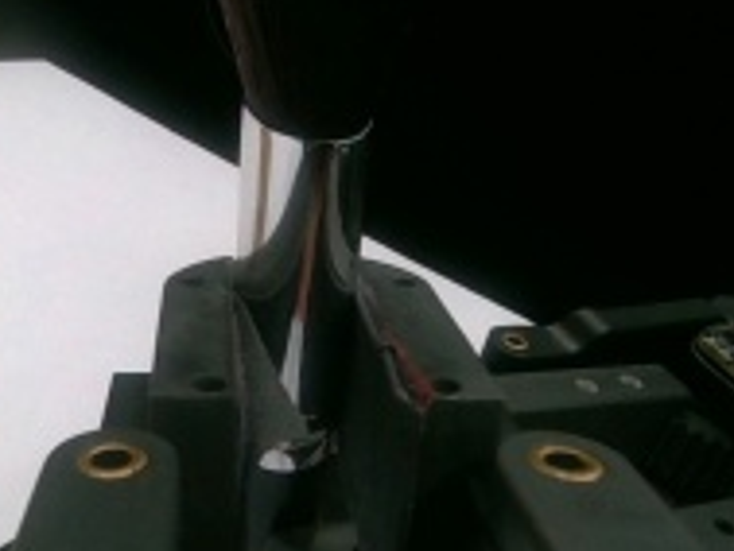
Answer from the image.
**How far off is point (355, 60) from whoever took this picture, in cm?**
That's 7.7 cm.

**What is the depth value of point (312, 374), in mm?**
About 92 mm.

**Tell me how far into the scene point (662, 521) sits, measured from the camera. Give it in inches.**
Depth: 2.7 in.

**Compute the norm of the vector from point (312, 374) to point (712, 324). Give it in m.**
Just about 0.118 m.

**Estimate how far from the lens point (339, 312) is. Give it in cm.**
Looks like 8.9 cm.

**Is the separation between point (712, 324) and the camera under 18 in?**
Yes

